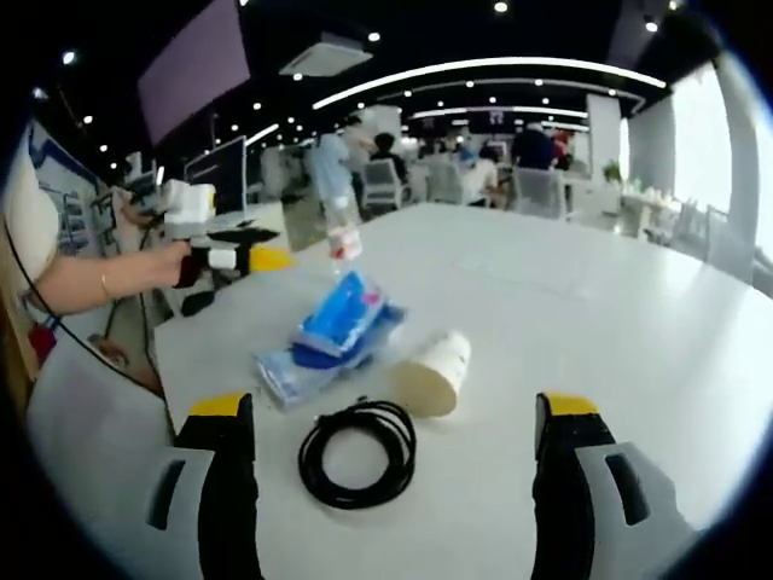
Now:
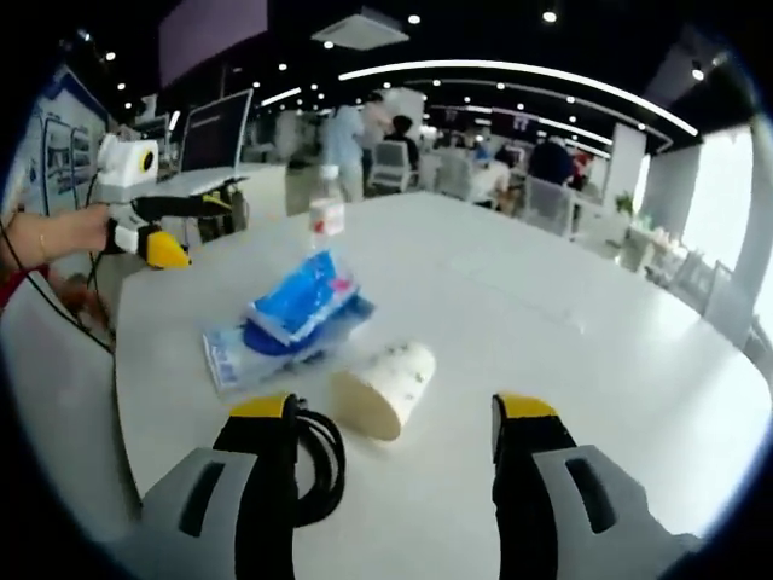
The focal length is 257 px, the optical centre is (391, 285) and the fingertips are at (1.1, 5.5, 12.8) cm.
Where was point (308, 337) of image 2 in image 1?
[354, 347]
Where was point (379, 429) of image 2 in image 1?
[440, 405]
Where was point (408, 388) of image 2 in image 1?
[457, 367]
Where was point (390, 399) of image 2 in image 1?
[448, 377]
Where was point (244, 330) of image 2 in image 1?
[293, 352]
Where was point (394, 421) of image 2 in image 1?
[452, 395]
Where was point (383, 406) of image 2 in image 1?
[443, 384]
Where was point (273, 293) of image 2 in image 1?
[317, 314]
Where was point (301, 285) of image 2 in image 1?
[338, 305]
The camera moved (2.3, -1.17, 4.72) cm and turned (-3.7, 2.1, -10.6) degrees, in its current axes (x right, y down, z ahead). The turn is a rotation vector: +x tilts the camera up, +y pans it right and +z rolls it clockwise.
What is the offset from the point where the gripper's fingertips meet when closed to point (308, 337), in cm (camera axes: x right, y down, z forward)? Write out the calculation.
In image 1: (354, 347)
Lens distortion: too large to triangulate
Depth by eye ~ 27.0 cm
Right of the camera ~ -9.2 cm
Down from the camera ~ 5.8 cm
From the fingertips = (right, down, depth) - fingertips = (-9.2, 5.8, 27.0) - (1.1, 5.5, 12.8) = (-10.3, 0.3, 14.2) cm
If I closed now, would that point be between the fingertips? no
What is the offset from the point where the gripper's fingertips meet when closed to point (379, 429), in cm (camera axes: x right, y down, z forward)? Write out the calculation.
In image 1: (440, 405)
Lens distortion: too large to triangulate
Depth by eye ~ 18.6 cm
Right of the camera ~ -1.0 cm
Down from the camera ~ 11.8 cm
From the fingertips = (right, down, depth) - fingertips = (-1.0, 11.8, 18.6) - (1.1, 5.5, 12.8) = (-2.1, 6.3, 5.8) cm
If I closed now, would that point be between the fingertips? no
